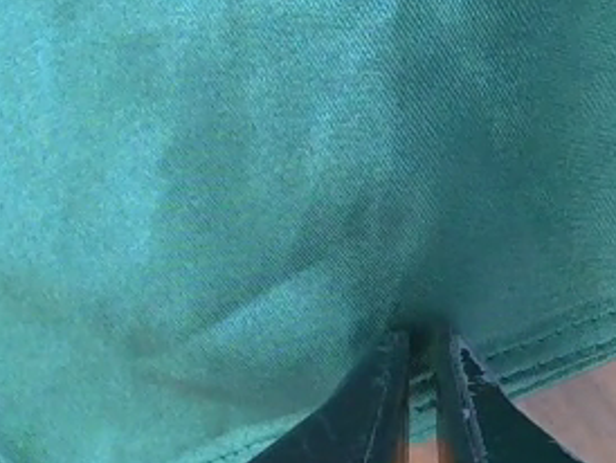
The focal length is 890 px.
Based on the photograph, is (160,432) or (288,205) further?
(160,432)

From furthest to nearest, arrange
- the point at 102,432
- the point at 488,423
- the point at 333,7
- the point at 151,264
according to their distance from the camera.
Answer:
the point at 102,432 > the point at 151,264 > the point at 333,7 > the point at 488,423

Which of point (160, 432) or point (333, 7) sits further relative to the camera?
point (160, 432)

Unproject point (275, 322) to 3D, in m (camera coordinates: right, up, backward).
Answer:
(-0.005, -0.016, -0.158)

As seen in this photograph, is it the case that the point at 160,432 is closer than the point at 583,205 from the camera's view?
No

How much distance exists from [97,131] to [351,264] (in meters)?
0.046

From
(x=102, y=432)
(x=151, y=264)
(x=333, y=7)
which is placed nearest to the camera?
(x=333, y=7)

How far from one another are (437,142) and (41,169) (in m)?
0.067

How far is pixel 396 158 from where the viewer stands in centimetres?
13.7

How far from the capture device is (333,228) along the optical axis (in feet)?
0.479

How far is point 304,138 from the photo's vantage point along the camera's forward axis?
0.140 meters

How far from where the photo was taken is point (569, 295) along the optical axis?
0.140 metres

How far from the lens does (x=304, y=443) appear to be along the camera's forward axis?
0.094 metres

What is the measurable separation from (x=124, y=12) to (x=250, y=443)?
0.073 m

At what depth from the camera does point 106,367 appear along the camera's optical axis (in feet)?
0.560

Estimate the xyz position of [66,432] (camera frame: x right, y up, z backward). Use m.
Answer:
(-0.047, -0.040, -0.180)

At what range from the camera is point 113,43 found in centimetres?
14.0

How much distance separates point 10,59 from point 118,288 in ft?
0.138

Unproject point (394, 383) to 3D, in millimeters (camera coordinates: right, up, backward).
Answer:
(12, -21, -124)

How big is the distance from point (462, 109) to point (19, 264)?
0.084 metres

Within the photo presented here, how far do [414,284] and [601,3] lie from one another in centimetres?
5.4

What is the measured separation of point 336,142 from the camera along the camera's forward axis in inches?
5.46

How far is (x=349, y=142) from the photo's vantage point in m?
0.138
